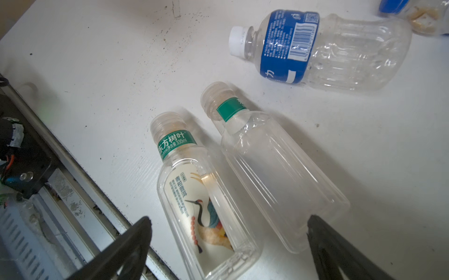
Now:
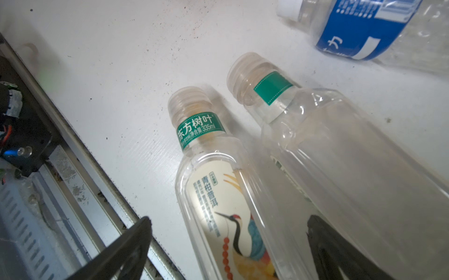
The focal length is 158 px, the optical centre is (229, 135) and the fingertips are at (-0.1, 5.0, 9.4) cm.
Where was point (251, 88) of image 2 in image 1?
[213, 109]
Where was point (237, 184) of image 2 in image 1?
[200, 179]
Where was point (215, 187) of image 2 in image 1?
[185, 182]
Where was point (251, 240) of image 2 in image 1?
[209, 215]
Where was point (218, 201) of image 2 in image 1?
[186, 192]
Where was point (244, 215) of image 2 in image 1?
[205, 199]
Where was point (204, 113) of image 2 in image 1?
[178, 131]
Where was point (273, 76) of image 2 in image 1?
[232, 100]
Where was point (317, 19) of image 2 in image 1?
[256, 58]
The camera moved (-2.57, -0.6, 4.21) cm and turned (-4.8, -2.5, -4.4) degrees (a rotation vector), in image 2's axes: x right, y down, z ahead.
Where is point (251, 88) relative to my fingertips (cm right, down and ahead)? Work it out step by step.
Same point in image 1: (213, 109)
Lens distortion: small
Without the rotation = (213, 109) rotated by (4.8, 2.5, 4.4) degrees = (222, 94)
Disparity in x = 222 − 251 = -29 px
Pixels from centre = 222 − 229 = -7 px
Depth = (focal length × move right − pixels from centre × move ahead) ÷ disparity = (158 × (-2.57) − (-7) × 4.21) ÷ (-29) = (-406.06 − (-29.47)) ÷ (-29) = -376.59 ÷ (-29) = 13.0 cm
Right of the camera ≈ 1.8 cm
Down from the camera ≈ -3.7 cm
From the fingertips = (right, down, depth) − fingertips = (1.8, -3.7, 13.0) − (-0.1, 5.0, 9.4) = (1.9, -8.7, 3.6) cm
Between the fingers? no
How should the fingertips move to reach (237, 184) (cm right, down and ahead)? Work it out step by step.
Same point in image 1: (200, 179)
Lens distortion: small
Without the rotation = (200, 179) rotated by (4.8, 2.5, 4.4) degrees = (205, 163)
Disparity in x = 205 − 237 = -32 px
Pixels from centre = 205 − 229 = -24 px
Depth = (focal length × move right − pixels from centre × move ahead) ÷ disparity = (158 × (-2.57) − (-24) × 4.21) ÷ (-32) = (-406.06 − (-101.04)) ÷ (-32) = -305.02 ÷ (-32) = 9.5 cm
Right of the camera ≈ 0.5 cm
Down from the camera ≈ 2.8 cm
From the fingertips = (right, down, depth) − fingertips = (0.5, 2.8, 9.5) − (-0.1, 5.0, 9.4) = (0.6, -2.2, 0.1) cm
Between the fingers? no
